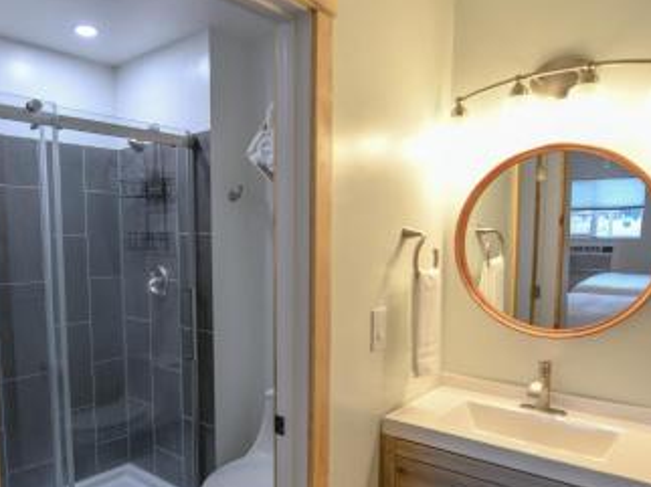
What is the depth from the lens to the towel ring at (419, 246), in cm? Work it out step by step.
Opposite edges: (411, 228), (431, 268)
Actual size across the line of sight: about 16.6 cm
Size in the image = sqrt((431 - 411)^2 + (268 - 228)^2) = 45 px
Focal length: about 510 px
Distance = focal length * actual size / size in the image = 510 * 16.6 / 45 = 188.1 cm
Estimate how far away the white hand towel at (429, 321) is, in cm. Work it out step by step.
Opposite edges: (428, 267), (427, 375)
Actual size across the line of sight: about 40.0 cm
Size in the image = sqrt((428 - 427)^2 + (375 - 267)^2) = 108 px
Distance = focal length * actual size / size in the image = 510 * 40.0 / 108 = 188.9 cm
